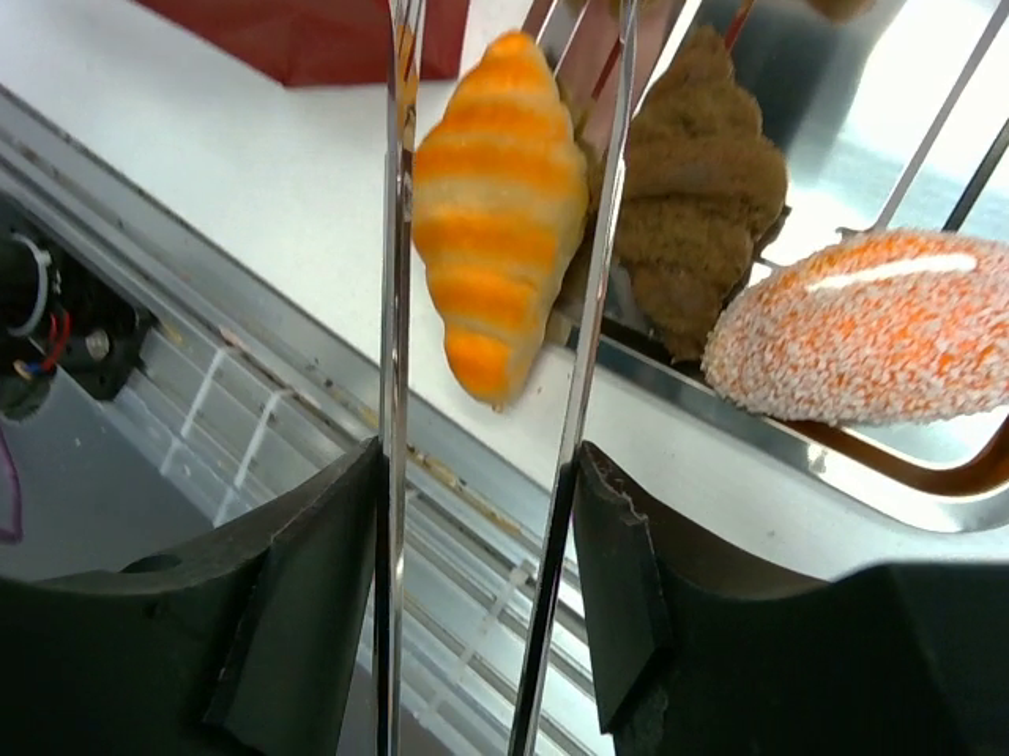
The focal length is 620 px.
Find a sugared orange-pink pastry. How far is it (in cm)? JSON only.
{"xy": [869, 323], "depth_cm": 18.6}
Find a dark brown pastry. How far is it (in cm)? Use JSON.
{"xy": [696, 188], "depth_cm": 20.8}
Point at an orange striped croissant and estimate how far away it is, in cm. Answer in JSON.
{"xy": [495, 205], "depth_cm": 23.3}
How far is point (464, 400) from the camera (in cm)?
30.1
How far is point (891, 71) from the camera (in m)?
0.23
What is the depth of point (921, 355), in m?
0.18
